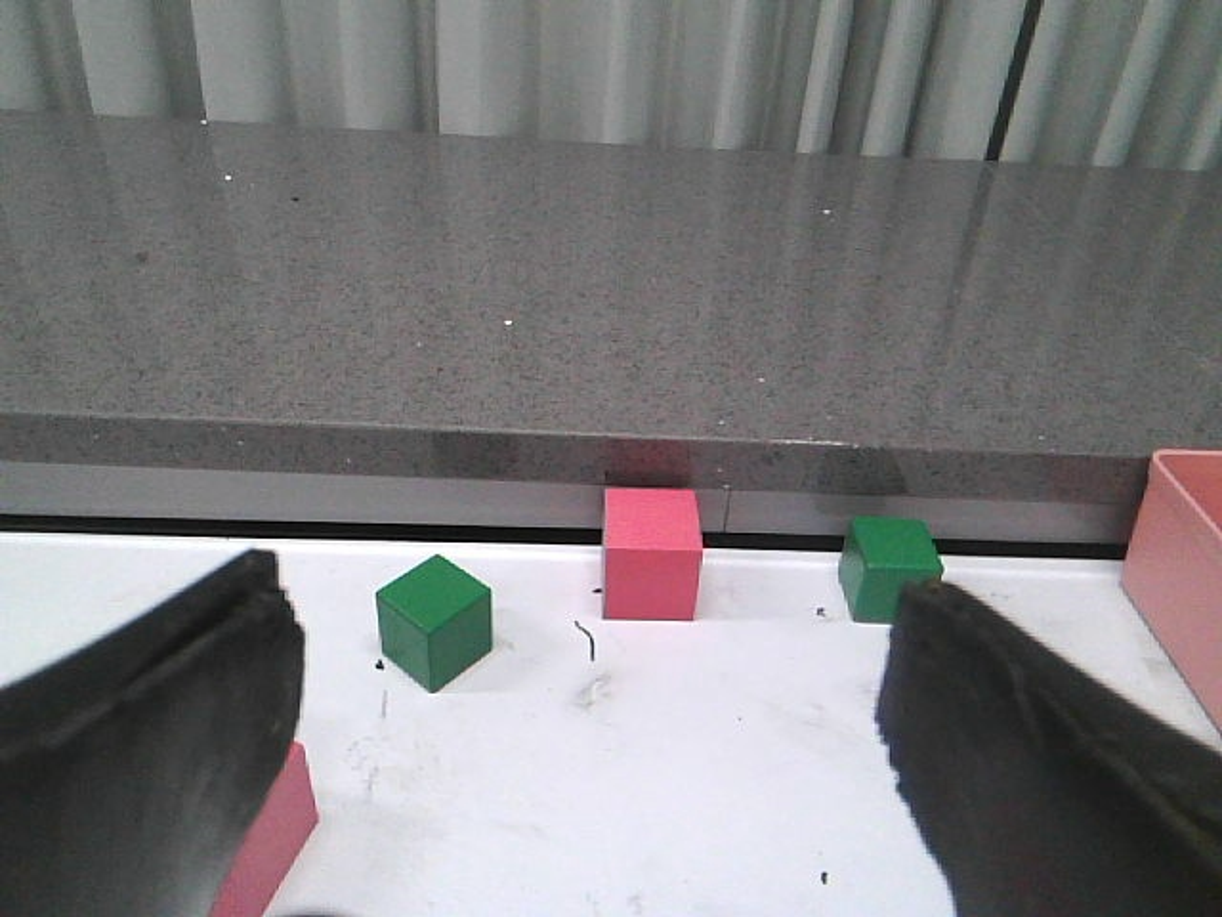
How wide is the green cube @ (434, 621) from the gripper's point of view, in inches? Answer: 2.9 inches
From this vantage point, how far off is the pink block @ (266, 841), in inches? Answer: 16.5 inches
What width must the gripper clear to close on the red cube @ (650, 554), in inches? Answer: 2.3 inches
I want to know how far the green cube @ (434, 621) is from the camera. I need it in inches. Answer: 20.6 inches
